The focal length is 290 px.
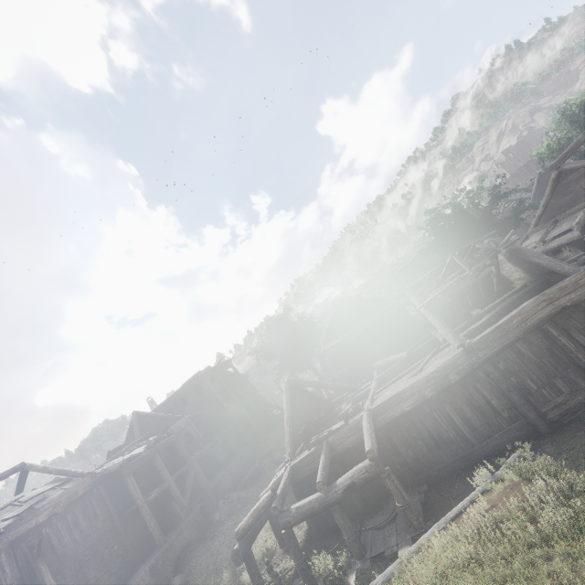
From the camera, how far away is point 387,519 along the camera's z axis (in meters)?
9.66

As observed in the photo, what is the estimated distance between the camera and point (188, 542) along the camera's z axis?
57.2ft

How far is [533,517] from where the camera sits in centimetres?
403

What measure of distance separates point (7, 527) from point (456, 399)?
21161mm

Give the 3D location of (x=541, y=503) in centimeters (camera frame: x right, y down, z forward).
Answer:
(335, 283, 393)

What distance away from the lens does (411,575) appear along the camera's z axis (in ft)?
13.6

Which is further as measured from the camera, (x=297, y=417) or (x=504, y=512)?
(x=297, y=417)

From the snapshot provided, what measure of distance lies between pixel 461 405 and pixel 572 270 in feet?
20.3

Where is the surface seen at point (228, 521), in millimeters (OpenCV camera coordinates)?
(-3974, 14323, 18297)

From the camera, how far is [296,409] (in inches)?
686

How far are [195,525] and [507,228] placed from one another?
36638mm

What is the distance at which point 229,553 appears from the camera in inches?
594

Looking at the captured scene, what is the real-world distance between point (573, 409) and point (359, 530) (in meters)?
8.25

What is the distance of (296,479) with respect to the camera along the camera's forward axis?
1290 cm

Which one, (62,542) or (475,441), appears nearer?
(475,441)

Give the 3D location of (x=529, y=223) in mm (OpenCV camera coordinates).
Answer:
(33198, -9659, 40938)

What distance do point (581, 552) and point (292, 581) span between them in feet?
38.0

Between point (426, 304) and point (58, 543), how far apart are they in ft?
71.9

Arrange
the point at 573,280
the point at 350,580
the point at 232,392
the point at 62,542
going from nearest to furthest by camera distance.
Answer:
the point at 350,580 < the point at 573,280 < the point at 62,542 < the point at 232,392

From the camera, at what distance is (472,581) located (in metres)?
3.53

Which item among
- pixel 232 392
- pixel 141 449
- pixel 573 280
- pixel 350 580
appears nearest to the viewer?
pixel 350 580

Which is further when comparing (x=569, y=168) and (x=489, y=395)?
(x=569, y=168)

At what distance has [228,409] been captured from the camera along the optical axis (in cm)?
3105
